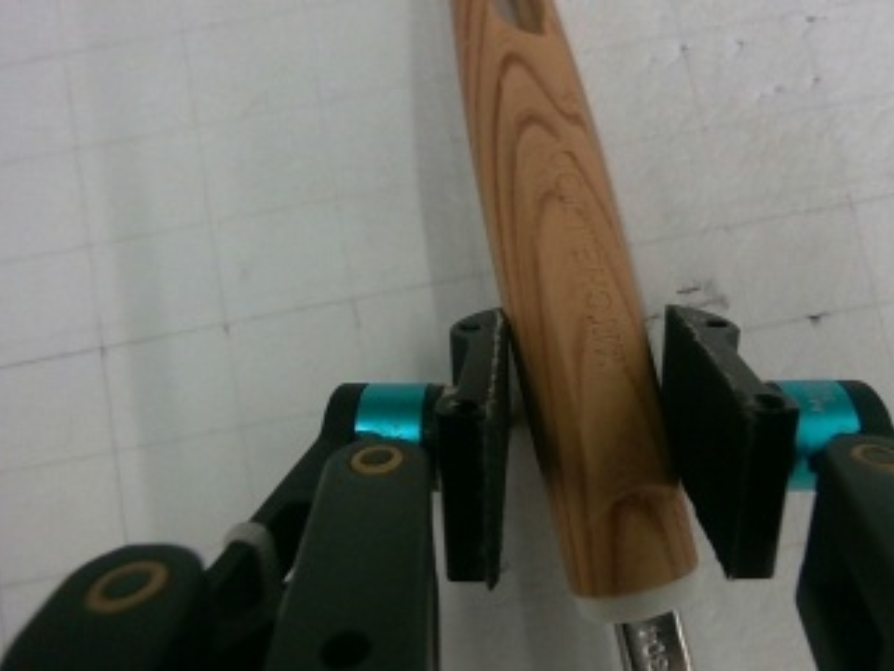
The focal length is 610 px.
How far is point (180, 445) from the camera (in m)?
0.108
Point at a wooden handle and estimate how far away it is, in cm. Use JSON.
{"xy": [557, 239], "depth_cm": 9.4}
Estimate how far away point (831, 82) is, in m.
0.115
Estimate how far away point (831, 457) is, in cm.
6.4
